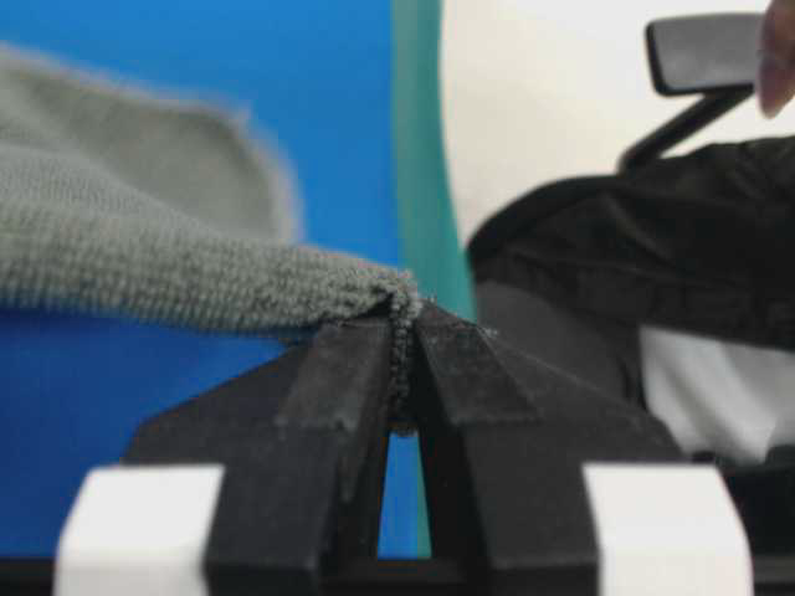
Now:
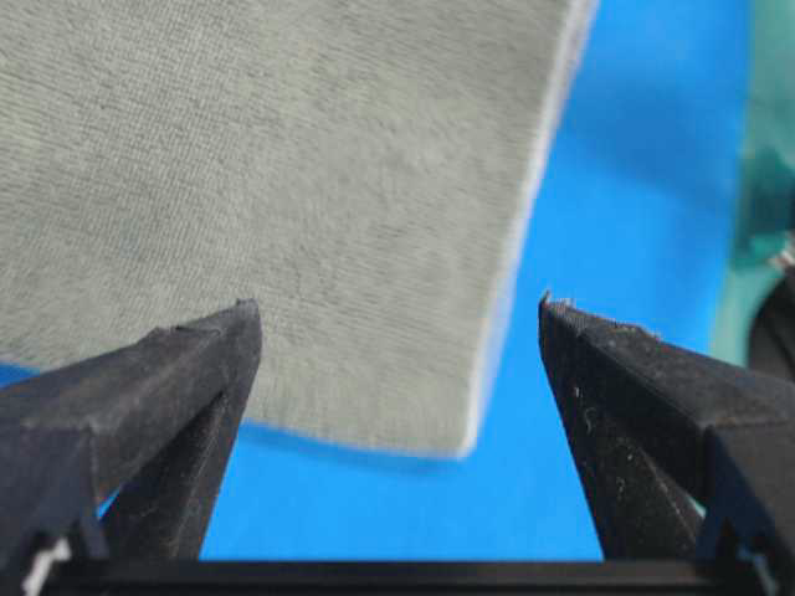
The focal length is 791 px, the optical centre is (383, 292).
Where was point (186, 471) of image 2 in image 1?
on the gripper
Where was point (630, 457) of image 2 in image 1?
on the gripper
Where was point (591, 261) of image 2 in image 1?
out of view
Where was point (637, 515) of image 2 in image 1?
on the gripper
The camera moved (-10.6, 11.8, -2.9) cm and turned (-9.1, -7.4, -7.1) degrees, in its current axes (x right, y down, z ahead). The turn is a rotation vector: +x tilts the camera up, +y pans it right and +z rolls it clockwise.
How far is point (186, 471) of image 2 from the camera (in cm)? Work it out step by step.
In image 1: it moves with the camera, so can't triangulate
Depth ≈ 12.4 cm
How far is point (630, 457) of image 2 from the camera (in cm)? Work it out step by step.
In image 1: it moves with the camera, so can't triangulate
Depth ≈ 12.6 cm
